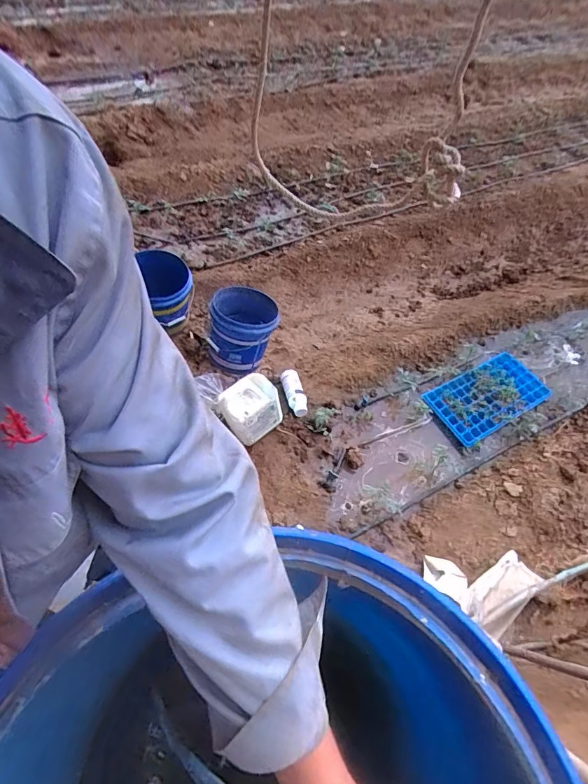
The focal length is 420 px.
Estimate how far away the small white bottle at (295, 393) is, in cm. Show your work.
Endpoints: (286, 370), (302, 417)
Physical span ≈ 19.8 cm
Span in pixels = √((302 − 286)² + (417 − 370)²) = 50 px
Depth = focal length × physical span / span in pixels = 420 × 19.8 / 50 = 166.3 cm
